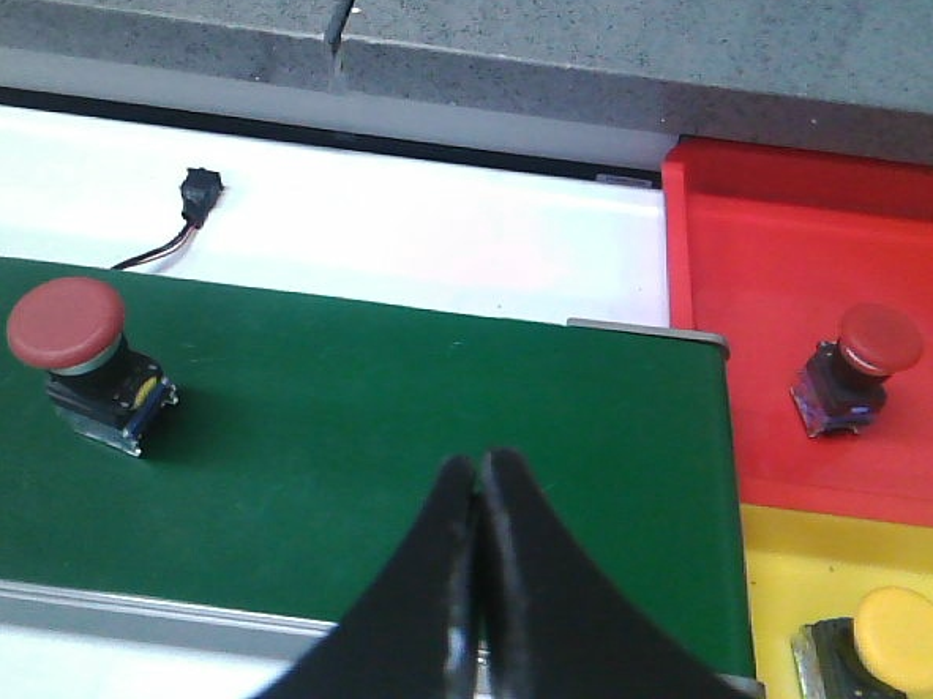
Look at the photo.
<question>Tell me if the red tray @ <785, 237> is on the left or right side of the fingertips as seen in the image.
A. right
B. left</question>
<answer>A</answer>
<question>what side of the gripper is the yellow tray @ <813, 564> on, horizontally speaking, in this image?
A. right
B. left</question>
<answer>A</answer>
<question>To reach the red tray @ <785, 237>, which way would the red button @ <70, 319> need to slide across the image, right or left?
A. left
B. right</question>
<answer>B</answer>
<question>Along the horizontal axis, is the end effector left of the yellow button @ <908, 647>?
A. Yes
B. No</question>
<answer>A</answer>
